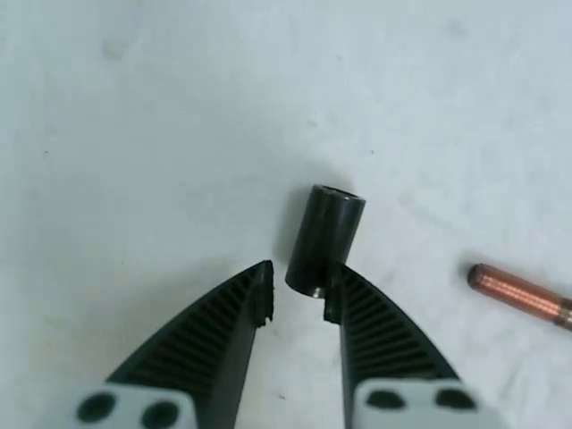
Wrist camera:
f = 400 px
Operator: I'd like to know the distance between the surface at x=214, y=274 and the surface at x=256, y=392. No need to be exact.
Robot: 2 inches.
Operator: What's the spatial distance between the black sleeve at pixel x=323, y=237 and the surface at x=283, y=176? No need to be exact.
Robot: 1 inch.
Operator: What distance separates the black sleeve at pixel x=323, y=237 from the camera?
A) 5 inches B) 3 inches
Robot: A
Operator: Report the depth value at the surface at x=214, y=274.
A) 25 inches B) 3 inches C) 12 inches D) 6 inches
Robot: D
